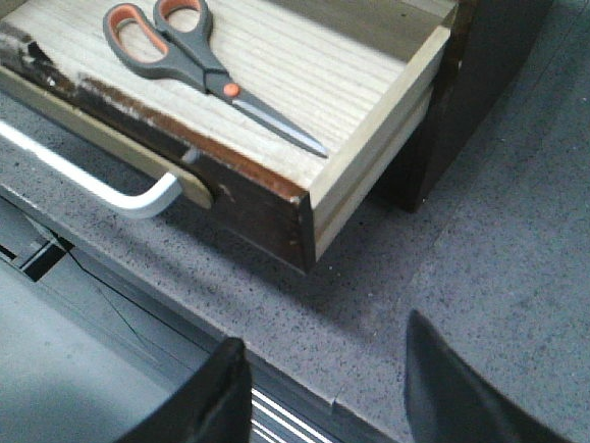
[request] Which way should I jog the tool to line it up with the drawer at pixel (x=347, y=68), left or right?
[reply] Right
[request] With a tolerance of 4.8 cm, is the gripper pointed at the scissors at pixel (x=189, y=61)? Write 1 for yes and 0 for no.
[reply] 0
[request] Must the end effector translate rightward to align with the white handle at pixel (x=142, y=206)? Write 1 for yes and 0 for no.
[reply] 0
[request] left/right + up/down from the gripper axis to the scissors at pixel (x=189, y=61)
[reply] Left by 9 cm and up by 6 cm
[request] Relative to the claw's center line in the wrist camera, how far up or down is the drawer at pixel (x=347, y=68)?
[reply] Up by 5 cm
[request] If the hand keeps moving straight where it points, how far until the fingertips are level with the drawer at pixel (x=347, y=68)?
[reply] ~27 cm
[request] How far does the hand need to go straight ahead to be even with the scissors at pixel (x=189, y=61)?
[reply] ~26 cm
